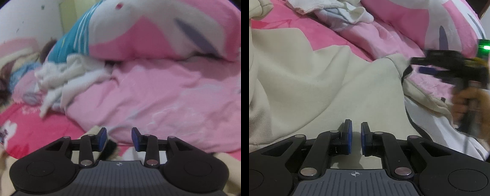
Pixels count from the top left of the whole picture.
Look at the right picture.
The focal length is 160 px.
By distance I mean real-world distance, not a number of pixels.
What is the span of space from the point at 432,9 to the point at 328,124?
549 mm

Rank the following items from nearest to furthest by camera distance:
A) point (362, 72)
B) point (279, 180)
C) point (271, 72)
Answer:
point (279, 180) < point (271, 72) < point (362, 72)

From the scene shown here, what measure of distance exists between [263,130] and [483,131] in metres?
0.322

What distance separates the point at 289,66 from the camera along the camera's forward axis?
0.143m

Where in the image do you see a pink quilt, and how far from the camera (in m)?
(398,33), 0.572 m

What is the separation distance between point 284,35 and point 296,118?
11.4 centimetres

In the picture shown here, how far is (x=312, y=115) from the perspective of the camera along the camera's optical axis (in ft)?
0.439

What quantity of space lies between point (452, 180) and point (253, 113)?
10.7 centimetres

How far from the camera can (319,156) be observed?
73mm

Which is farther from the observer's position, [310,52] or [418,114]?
[418,114]

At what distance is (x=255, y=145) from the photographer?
73mm

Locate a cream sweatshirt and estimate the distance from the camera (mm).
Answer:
[304, 84], 140 mm

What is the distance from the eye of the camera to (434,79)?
0.505m

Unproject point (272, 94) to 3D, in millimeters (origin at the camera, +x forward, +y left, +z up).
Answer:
(115, 80, 2)

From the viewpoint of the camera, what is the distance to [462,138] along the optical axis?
0.361m

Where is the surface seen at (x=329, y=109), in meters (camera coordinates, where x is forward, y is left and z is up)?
(0.152, 0.039, -0.012)

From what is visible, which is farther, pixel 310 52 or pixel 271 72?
pixel 310 52

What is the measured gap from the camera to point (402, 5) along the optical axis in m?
0.494

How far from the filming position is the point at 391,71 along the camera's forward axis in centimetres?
27.0
